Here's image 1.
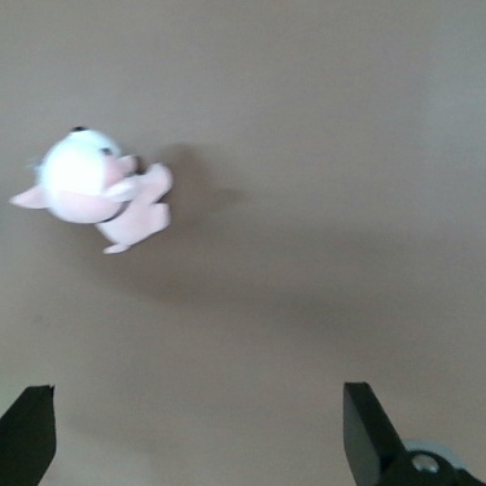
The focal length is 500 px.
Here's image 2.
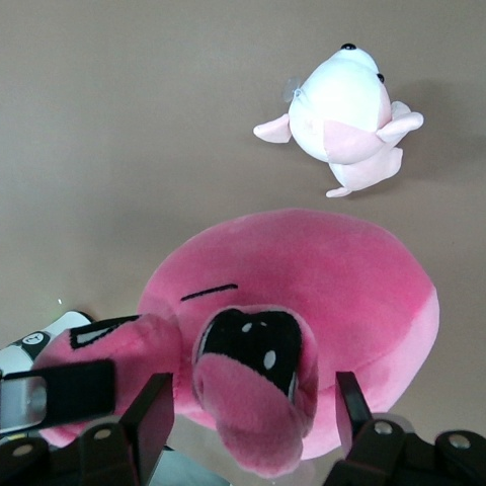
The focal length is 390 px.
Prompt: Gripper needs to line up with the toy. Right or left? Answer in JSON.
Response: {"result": "right"}

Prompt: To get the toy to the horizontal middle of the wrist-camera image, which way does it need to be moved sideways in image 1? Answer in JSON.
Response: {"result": "right"}

